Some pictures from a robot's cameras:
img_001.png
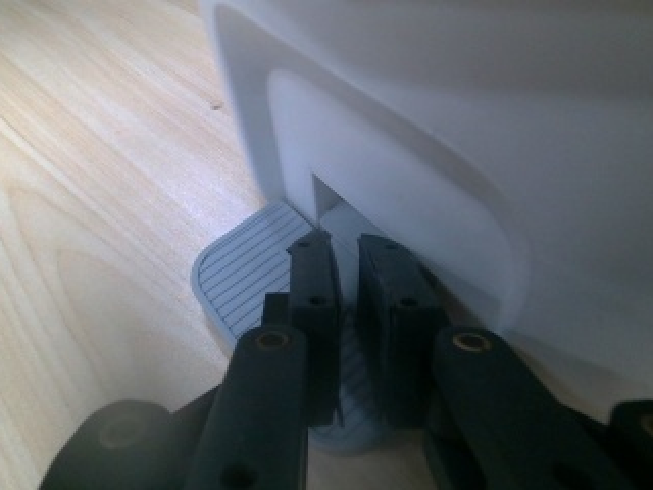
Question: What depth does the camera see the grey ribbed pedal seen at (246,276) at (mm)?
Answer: around 108 mm

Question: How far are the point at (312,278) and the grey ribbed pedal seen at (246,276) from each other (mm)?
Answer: around 29 mm

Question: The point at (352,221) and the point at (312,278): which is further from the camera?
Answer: the point at (352,221)

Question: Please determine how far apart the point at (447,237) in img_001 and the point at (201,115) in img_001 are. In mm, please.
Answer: around 128 mm

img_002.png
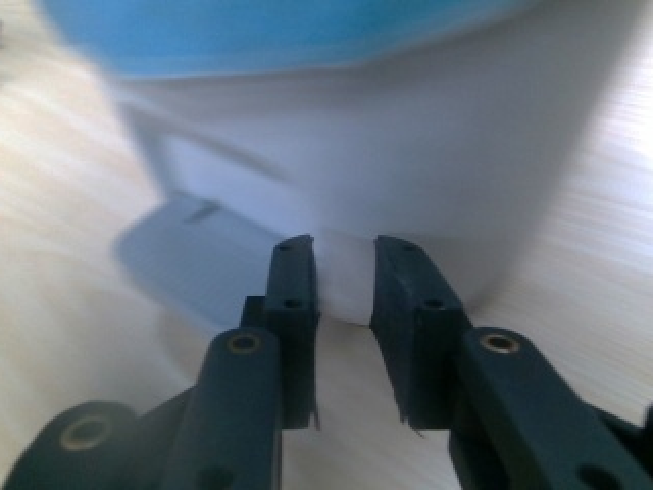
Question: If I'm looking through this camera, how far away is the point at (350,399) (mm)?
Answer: around 142 mm

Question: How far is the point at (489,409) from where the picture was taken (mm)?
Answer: around 62 mm

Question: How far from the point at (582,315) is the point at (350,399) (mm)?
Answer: around 87 mm

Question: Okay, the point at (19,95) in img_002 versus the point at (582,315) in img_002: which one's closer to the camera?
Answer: the point at (582,315) in img_002

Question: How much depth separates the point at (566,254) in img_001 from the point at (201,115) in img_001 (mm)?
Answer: around 108 mm

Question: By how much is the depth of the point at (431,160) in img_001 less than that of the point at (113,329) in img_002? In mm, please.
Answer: 93 mm

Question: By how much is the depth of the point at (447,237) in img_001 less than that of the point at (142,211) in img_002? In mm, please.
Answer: 124 mm

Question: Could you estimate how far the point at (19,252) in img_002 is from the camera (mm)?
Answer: around 194 mm

